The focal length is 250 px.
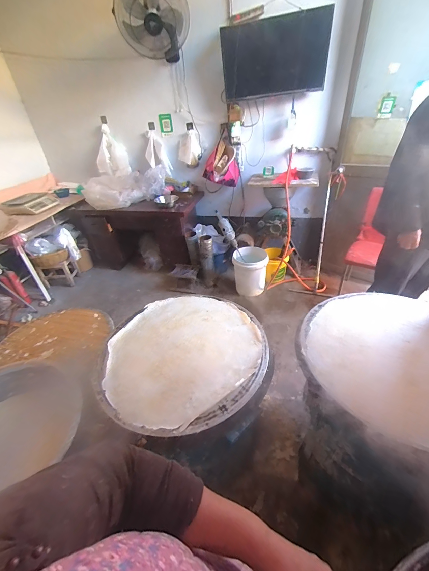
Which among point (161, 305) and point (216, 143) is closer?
point (161, 305)

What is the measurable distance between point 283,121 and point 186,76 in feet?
2.94

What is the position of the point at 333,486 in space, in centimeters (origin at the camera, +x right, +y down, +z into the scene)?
(52.6, 88.9, 111.3)

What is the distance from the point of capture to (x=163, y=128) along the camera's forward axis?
7.996ft

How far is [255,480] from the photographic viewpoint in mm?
1172

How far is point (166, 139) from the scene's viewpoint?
97.83 inches

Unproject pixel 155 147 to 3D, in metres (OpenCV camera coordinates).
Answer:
(-0.588, -1.381, 2.522)

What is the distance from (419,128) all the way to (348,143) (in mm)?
970

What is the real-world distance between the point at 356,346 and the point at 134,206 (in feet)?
7.83

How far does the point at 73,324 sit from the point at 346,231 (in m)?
2.34

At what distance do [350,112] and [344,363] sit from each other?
80.08 inches

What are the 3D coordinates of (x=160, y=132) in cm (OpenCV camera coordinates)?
(-52.9, -149.9, 246.7)

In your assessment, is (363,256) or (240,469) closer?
(240,469)

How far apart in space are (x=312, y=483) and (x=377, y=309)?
0.85 meters

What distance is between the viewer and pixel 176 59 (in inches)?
80.11

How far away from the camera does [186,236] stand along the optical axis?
7.773 feet

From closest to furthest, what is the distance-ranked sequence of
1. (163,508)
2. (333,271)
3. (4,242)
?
(163,508)
(4,242)
(333,271)

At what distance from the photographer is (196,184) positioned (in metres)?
2.62

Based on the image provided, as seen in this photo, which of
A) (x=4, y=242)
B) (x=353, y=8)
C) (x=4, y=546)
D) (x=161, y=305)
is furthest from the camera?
(x=4, y=242)

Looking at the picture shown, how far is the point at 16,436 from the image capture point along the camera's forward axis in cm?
103.0

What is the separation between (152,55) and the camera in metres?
2.06

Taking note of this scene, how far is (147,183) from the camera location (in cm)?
240.9

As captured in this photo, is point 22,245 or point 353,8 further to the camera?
point 22,245
